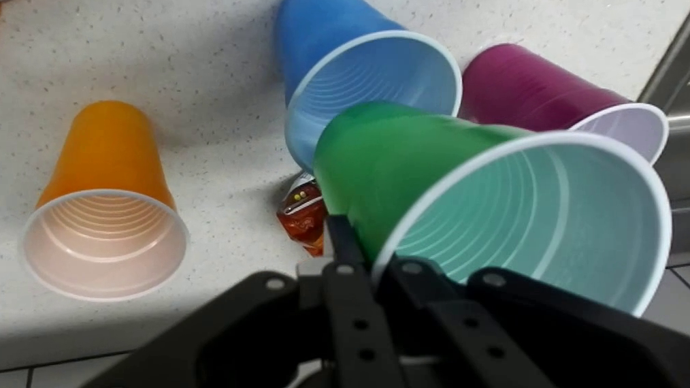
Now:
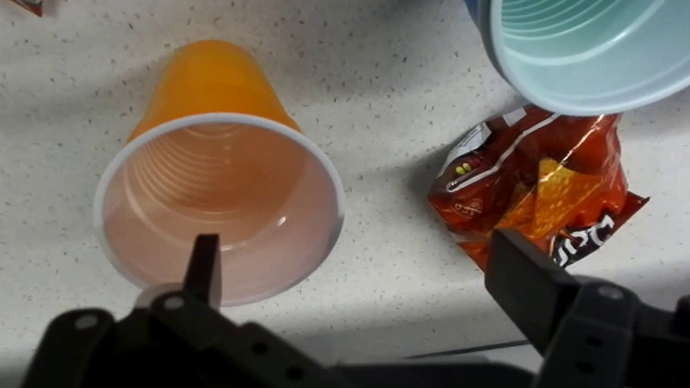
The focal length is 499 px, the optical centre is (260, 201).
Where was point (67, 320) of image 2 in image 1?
on the gripper
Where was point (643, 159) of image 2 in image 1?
hidden
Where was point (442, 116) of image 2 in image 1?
[288, 155]
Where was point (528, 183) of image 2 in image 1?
hidden
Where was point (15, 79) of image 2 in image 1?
out of view
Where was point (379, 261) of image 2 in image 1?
[250, 255]
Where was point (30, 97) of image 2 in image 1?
out of view
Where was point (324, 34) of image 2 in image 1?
[196, 99]
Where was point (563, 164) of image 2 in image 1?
hidden
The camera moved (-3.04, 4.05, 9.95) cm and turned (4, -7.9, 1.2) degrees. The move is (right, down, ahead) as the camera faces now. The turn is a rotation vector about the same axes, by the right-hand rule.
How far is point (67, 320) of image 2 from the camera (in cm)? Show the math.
Same point in image 1: it moves with the camera, so can't triangulate
Estimated depth ≈ 10.7 cm
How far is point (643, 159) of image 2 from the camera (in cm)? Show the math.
Same point in image 1: hidden, so can't triangulate
Estimated depth ≈ 32.8 cm
